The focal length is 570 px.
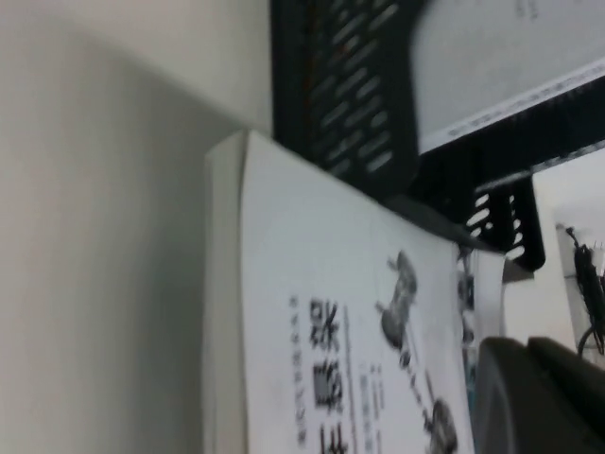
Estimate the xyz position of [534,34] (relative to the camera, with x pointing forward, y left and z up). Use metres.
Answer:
(0.306, -0.125, 0.106)

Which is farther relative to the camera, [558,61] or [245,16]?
[245,16]

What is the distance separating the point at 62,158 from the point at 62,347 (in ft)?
0.28

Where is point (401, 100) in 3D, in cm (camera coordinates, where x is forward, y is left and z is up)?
(34.6, -6.2, 8.1)

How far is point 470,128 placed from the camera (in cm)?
32.2

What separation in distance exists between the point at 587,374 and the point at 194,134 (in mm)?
283

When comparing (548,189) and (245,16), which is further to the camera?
(548,189)

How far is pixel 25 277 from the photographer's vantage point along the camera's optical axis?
0.23m

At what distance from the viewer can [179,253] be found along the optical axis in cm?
30.8

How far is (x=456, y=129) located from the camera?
325 millimetres

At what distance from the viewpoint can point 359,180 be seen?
34.3 centimetres

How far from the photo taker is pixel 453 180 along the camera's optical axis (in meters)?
0.41

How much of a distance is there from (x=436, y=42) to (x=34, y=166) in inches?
9.39

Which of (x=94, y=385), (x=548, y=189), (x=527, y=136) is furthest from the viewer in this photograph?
(x=548, y=189)

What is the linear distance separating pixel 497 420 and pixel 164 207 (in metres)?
0.24

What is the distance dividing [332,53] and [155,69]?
12.9 cm

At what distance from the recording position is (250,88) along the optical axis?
401 mm

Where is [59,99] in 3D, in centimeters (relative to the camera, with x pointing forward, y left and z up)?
(27.0, 11.2, 6.3)

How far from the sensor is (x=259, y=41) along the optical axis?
42.5 centimetres

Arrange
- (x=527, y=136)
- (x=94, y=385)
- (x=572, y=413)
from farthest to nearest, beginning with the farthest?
(x=527, y=136) → (x=94, y=385) → (x=572, y=413)

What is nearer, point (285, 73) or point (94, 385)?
point (94, 385)

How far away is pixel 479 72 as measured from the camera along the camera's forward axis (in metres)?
0.32
